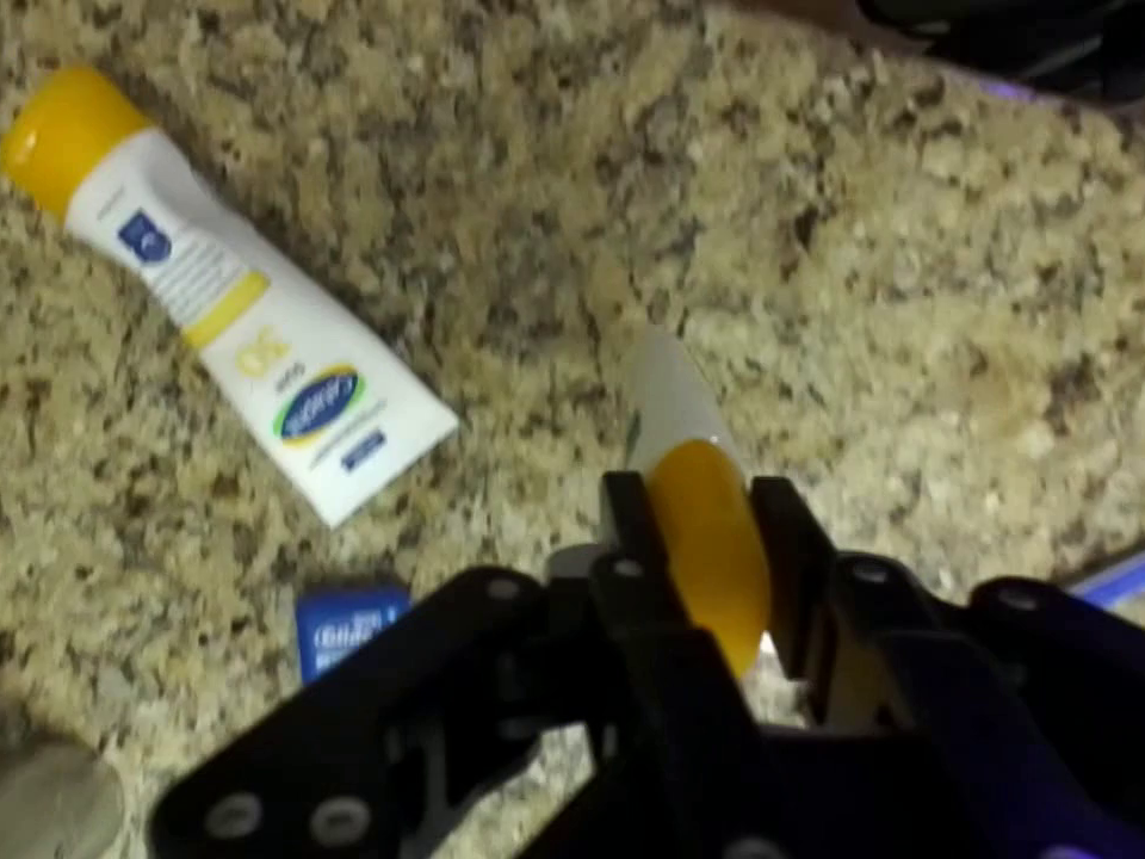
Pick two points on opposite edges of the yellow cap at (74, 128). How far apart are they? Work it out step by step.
True size ~ 4.2 cm
Opposite edges: (21, 187), (113, 86)
Apparent size = sqrt((113 - 21)**2 + (187 - 86)**2) = 137 px
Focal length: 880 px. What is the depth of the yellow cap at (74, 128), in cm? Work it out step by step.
Distance = focal length * true size / apparent size = 880 * 4.2 / 137 = 27.0 cm
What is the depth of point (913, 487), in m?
0.305
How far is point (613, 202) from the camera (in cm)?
30.3
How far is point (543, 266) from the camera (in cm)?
30.7
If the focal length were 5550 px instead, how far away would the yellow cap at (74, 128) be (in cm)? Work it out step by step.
Distance = focal length * true size / apparent size = 5550 * 4.2 / 137 = 170.1 cm
